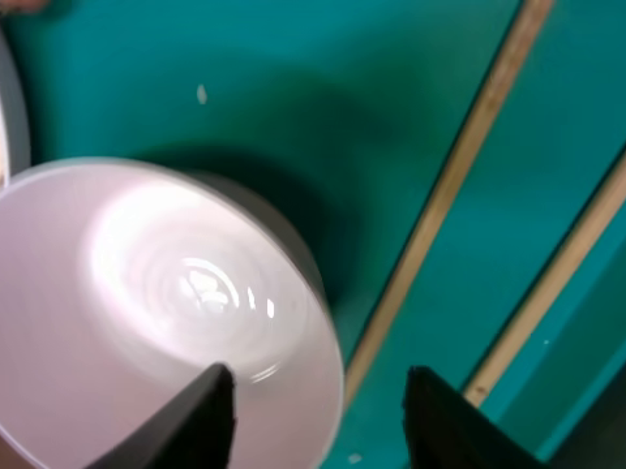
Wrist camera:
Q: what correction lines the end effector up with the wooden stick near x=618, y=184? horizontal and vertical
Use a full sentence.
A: Getting the TCP in line with the wooden stick near x=618, y=184 takes 9.6 centimetres to the right and 2.9 centimetres up.
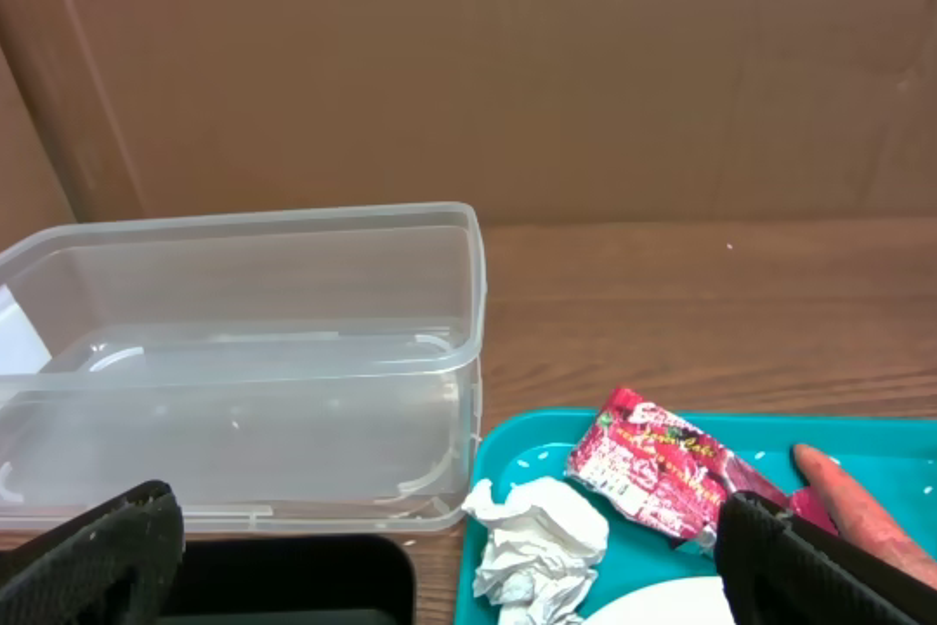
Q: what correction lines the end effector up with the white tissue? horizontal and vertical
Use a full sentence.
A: Getting the TCP in line with the white tissue takes 4.3 centimetres to the right and 12.0 centimetres down.
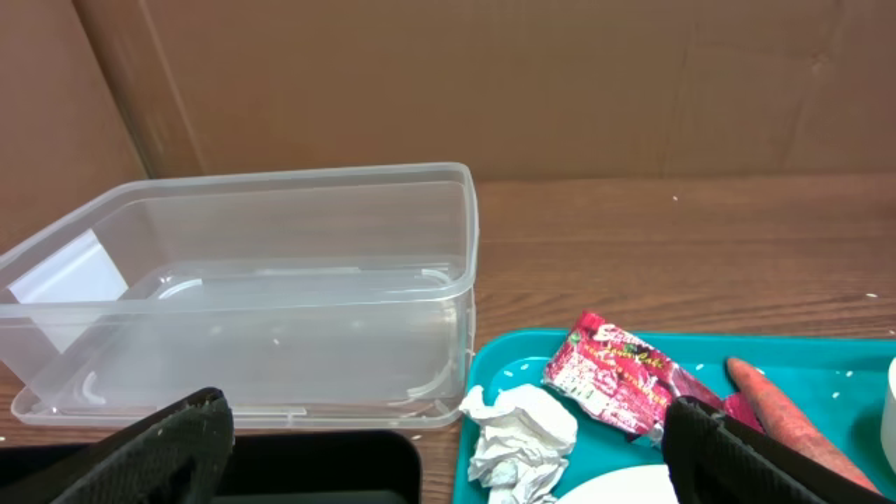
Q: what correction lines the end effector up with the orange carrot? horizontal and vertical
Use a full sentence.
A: Getting the TCP in line with the orange carrot takes 18.7 centimetres to the right and 12.1 centimetres down.
